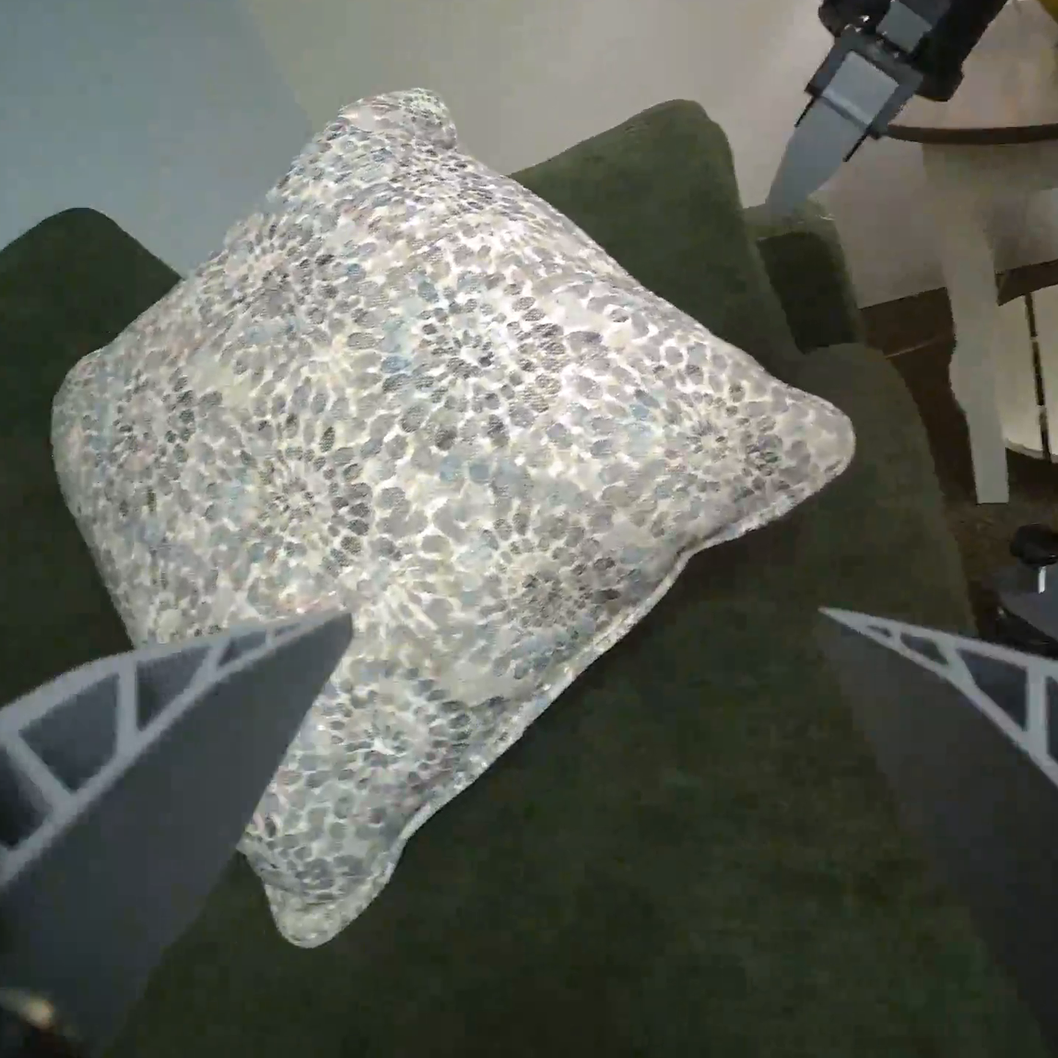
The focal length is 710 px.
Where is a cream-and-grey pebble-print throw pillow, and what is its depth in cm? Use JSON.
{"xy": [436, 429], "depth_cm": 35.3}
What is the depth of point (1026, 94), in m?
0.710
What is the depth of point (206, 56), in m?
1.320
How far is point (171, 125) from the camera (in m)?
1.222
